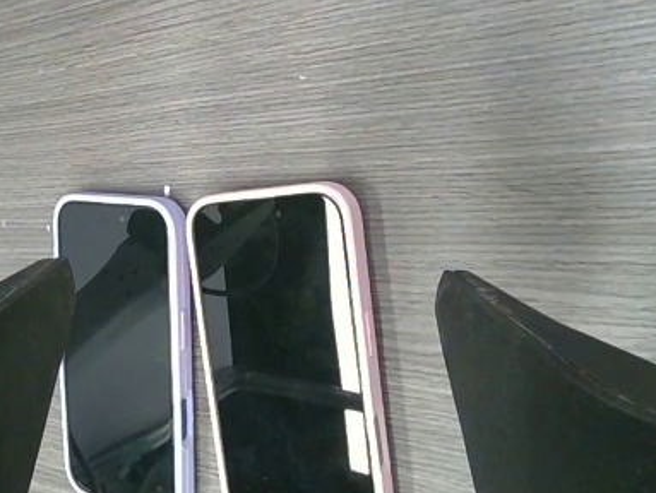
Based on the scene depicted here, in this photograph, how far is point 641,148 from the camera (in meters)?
0.210

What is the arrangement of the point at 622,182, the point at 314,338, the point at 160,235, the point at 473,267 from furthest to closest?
the point at 160,235 → the point at 314,338 → the point at 473,267 → the point at 622,182

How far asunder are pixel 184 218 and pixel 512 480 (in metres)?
0.201

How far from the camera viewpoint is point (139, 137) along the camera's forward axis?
29.3 centimetres

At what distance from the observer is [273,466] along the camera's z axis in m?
0.275

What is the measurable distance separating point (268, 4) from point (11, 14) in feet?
0.494

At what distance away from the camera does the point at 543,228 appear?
22.7cm

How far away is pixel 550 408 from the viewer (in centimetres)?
9.7

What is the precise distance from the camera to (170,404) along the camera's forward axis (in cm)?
29.3

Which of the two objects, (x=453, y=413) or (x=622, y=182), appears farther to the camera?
(x=453, y=413)

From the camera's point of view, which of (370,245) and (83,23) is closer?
(370,245)

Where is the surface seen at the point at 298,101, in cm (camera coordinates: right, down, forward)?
(-1.2, -5.6, 25.6)

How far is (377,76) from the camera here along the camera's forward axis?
24.2 centimetres

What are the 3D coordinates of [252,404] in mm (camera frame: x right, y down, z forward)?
(-31, 64, 275)

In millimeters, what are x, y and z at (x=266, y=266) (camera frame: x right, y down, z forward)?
(-25, 7, 263)

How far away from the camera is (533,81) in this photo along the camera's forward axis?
0.722 ft

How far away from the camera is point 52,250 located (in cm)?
32.9

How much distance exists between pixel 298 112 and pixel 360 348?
9.2 centimetres

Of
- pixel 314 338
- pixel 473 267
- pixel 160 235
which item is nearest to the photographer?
pixel 473 267

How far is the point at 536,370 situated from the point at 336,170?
0.534 ft

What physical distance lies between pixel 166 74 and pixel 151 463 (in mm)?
174

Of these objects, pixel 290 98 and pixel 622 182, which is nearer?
pixel 622 182
